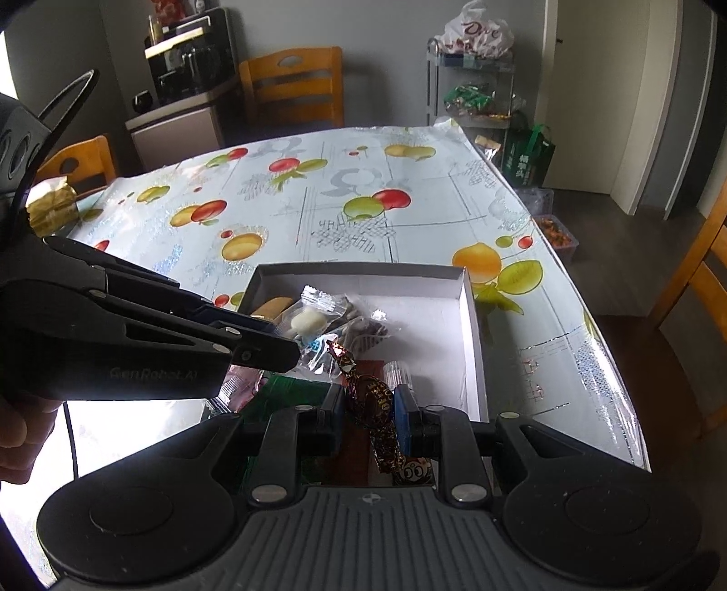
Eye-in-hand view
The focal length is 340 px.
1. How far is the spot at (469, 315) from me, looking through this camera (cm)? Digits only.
26.6
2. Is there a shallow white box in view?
Yes
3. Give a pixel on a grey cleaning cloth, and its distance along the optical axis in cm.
Not found
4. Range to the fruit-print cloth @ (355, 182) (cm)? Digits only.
47.5
